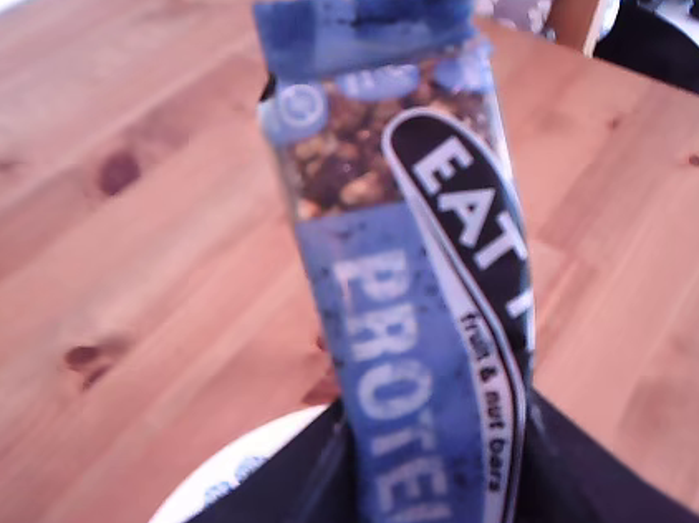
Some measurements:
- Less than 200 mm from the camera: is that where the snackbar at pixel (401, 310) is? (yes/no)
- yes
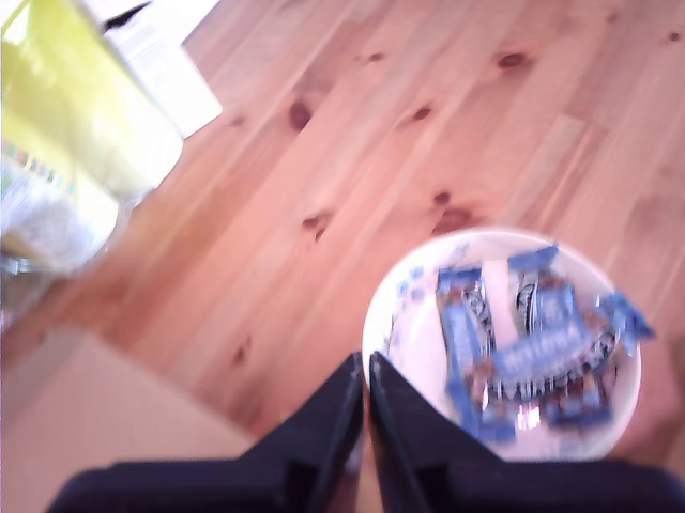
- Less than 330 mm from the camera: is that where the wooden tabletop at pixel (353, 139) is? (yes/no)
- no
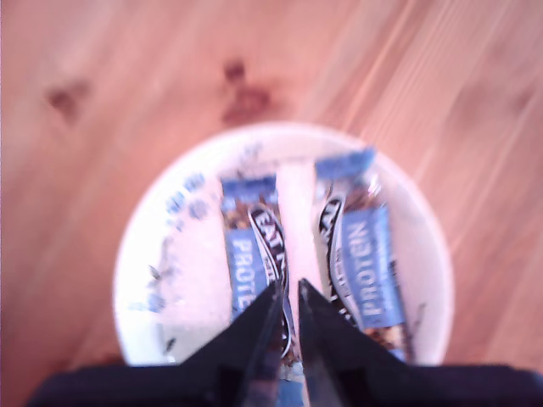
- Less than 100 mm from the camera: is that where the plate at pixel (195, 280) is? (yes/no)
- no
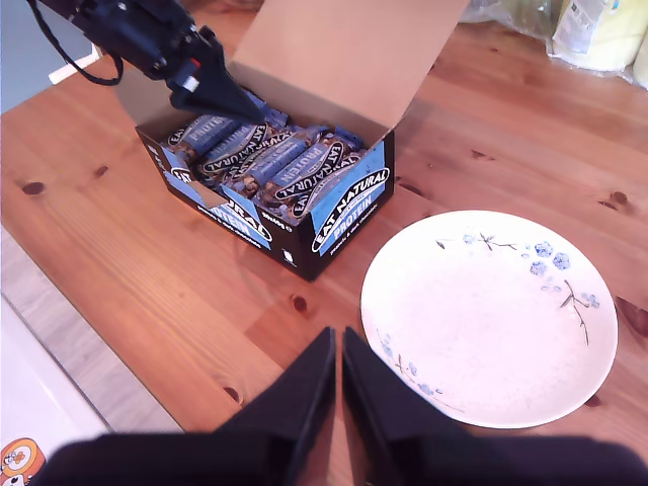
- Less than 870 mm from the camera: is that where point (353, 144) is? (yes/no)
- yes
